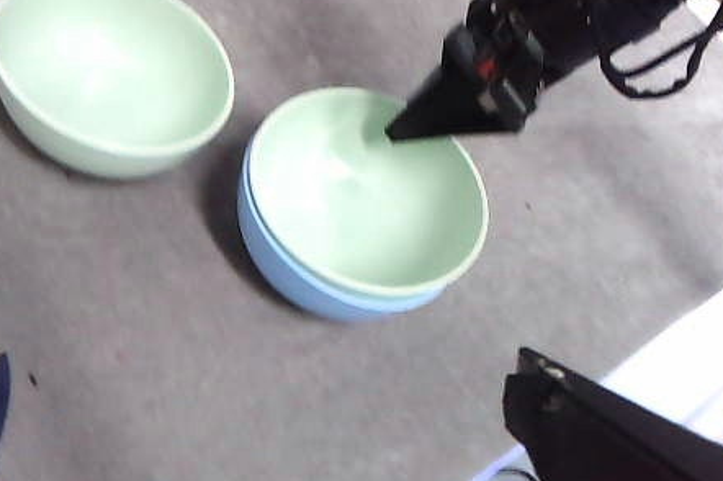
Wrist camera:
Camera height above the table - 34 centimetres
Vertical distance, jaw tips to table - 23 centimetres
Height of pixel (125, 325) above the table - 0 centimetres
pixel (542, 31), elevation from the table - 16 centimetres
